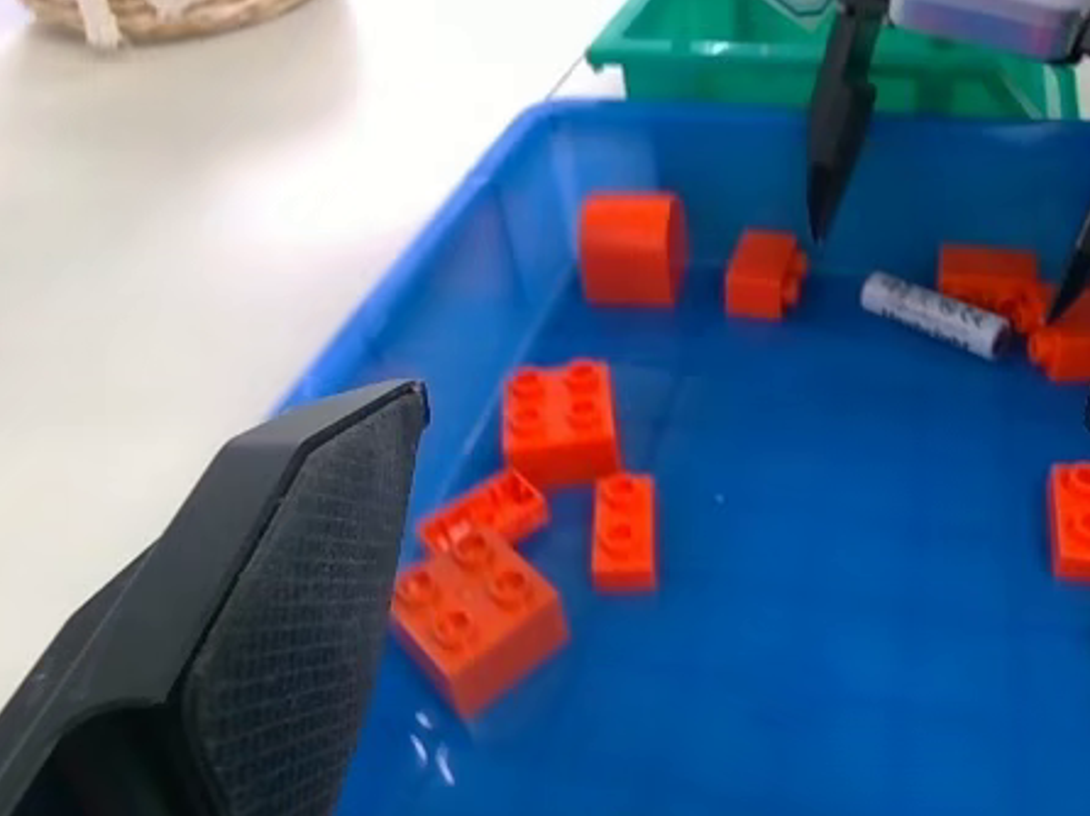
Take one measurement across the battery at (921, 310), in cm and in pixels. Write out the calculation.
Physical size ≈ 4.7 cm
Edges: (864, 289), (1008, 343)
Apparent size = √((1008 - 864)² + (343 - 289)²) = 154 px
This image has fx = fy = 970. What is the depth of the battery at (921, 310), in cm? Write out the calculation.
Depth = focal length × physical size / apparent size = 970 × 4.7 / 154 = 29.6 cm
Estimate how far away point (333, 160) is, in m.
0.436
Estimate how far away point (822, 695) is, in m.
0.212
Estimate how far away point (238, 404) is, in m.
0.303
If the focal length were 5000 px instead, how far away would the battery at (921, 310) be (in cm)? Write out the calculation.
Depth = focal length × physical size / apparent size = 5000 × 4.7 / 154 = 152.6 cm
